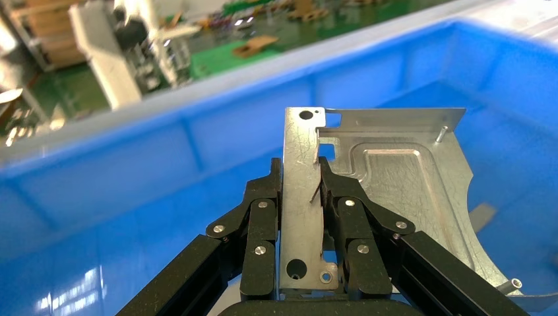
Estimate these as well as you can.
Q1. Between pixel (491,122) and pixel (22,111), which is at greater depth?
1: pixel (491,122) 2: pixel (22,111)
A1. 2: pixel (22,111)

Q2. If I'm looking through this camera, how far away is pixel (147,205)?
1: 0.275 m 2: 0.554 m
A2. 1: 0.275 m

Q3. State how much farther from the camera pixel (218,31) is than pixel (334,74).
1: 2.863 m 2: 1.514 m
A3. 1: 2.863 m

Q4. Distance from pixel (22,111) to pixel (491,122)?
1: 0.644 m 2: 1.120 m 3: 1.950 m 4: 3.394 m
A4. 4: 3.394 m

Q5. Is pixel (187,164) out past 0.13 m from the camera?
1: Yes 2: No
A5. 1: Yes

